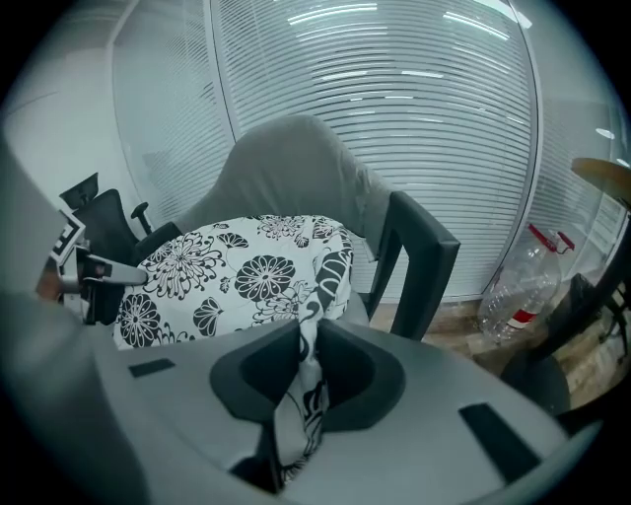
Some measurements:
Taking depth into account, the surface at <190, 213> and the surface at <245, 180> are 170 millimetres apart.
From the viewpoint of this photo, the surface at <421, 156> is 344 millimetres away.
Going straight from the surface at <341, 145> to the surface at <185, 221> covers 406 millimetres.
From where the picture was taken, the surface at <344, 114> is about 337 millimetres away.
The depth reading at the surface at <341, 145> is 245 millimetres.
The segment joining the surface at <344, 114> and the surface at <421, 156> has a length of 257 millimetres.
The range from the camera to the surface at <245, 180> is 350 millimetres.
